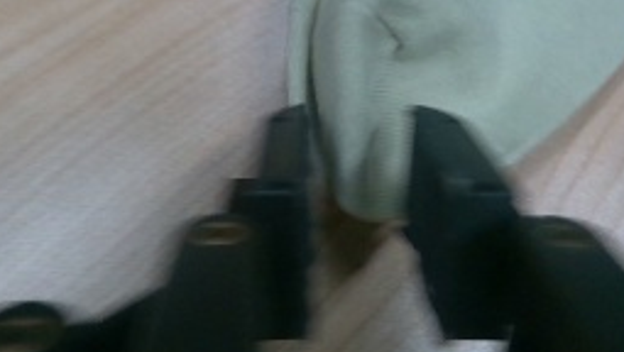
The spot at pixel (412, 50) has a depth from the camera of 11.1 cm.
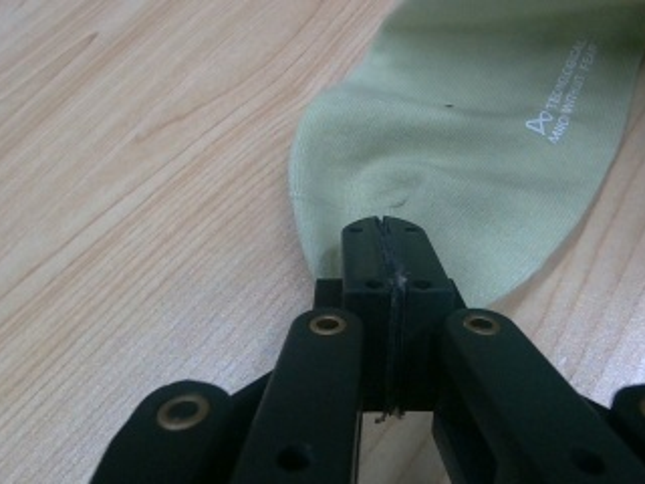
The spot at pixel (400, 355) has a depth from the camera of 7.6 cm.
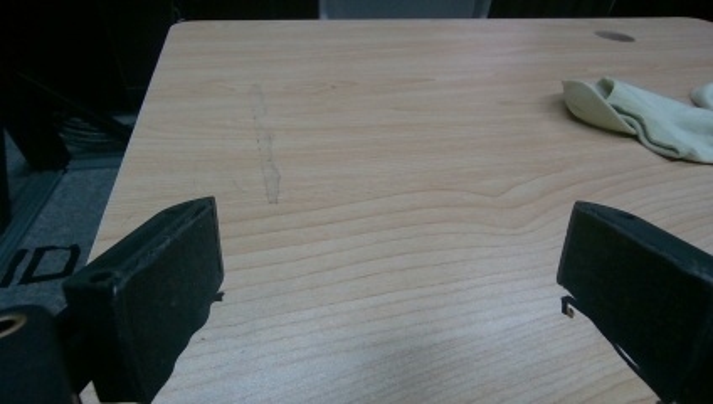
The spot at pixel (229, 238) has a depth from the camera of 16.9 cm.
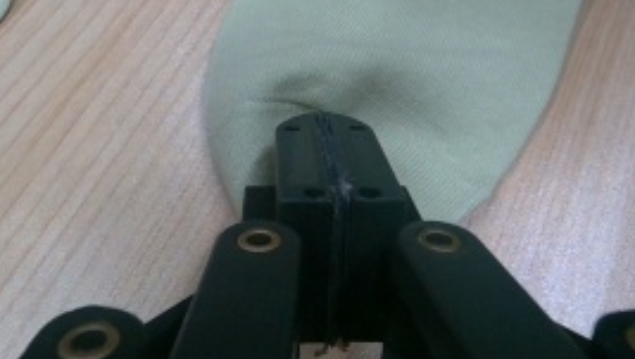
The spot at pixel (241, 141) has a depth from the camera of 10.0 cm.
